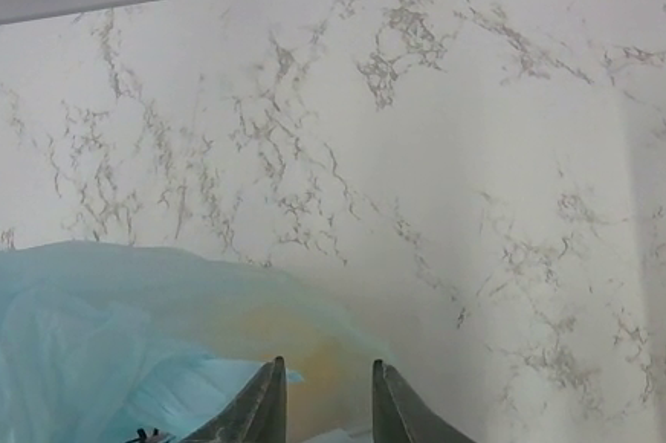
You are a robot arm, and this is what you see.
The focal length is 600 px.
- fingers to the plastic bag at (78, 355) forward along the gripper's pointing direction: 1.7cm.
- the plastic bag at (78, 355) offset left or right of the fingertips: 7.2cm to the left.
